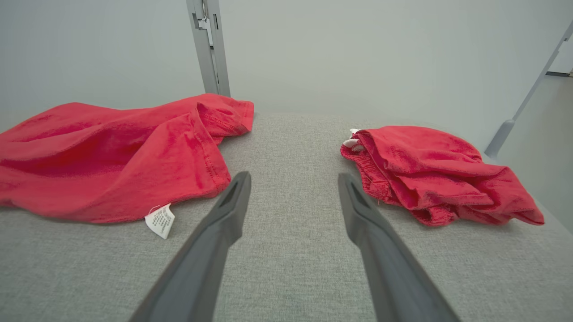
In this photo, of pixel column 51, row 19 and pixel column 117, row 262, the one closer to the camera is pixel column 117, row 262.
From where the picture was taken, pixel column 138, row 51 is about 62.2 cm away.
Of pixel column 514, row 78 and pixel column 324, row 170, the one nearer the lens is pixel column 324, row 170.
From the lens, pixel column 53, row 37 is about 59.5 cm away.
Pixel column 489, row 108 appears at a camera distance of 71.0 cm.
